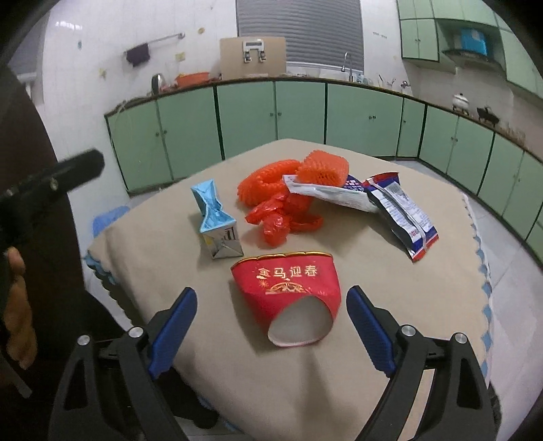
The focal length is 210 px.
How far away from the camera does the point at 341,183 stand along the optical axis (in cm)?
23.8

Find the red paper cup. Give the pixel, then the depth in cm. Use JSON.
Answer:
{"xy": [288, 291], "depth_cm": 14.3}

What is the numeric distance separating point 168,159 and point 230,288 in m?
1.576

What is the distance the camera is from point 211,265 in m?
0.219

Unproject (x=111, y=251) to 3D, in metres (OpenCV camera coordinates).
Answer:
(-0.258, 0.033, 0.264)

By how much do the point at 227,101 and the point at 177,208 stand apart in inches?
52.50

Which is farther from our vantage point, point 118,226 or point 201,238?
point 118,226

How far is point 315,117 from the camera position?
4.968 feet

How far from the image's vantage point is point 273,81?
126.4 centimetres

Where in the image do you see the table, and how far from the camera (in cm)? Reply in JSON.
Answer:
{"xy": [372, 271], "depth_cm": 20.1}

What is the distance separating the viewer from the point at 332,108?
4.853 feet

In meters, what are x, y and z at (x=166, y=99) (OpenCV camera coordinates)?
(-0.756, -0.946, 1.140)

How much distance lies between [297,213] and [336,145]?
5.678 ft

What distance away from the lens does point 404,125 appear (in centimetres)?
169.3

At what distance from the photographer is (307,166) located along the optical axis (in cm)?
25.3

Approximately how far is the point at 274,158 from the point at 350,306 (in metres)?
0.429

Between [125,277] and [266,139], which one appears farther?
[266,139]

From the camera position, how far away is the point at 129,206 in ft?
4.609

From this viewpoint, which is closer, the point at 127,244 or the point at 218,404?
the point at 218,404
